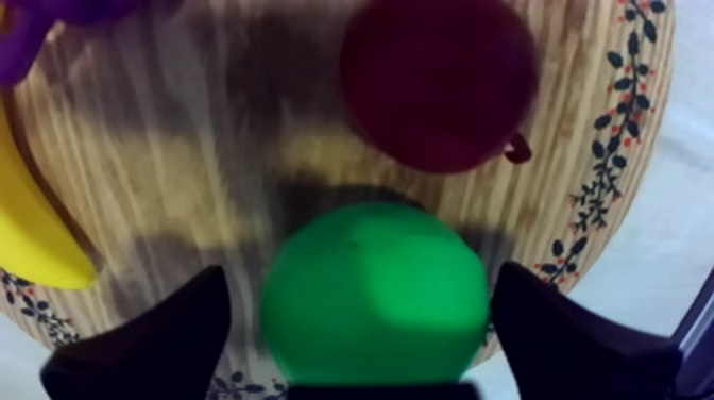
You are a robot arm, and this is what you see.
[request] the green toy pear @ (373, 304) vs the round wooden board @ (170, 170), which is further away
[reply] the round wooden board
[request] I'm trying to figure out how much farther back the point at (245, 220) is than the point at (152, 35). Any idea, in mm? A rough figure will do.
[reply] 33 mm
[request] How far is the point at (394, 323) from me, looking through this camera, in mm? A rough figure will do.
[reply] 103 mm
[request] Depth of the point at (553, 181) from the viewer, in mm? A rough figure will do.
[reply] 145 mm
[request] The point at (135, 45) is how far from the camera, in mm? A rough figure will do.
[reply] 114 mm
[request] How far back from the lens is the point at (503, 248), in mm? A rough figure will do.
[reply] 158 mm
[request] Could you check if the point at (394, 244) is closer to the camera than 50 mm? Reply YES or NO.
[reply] NO
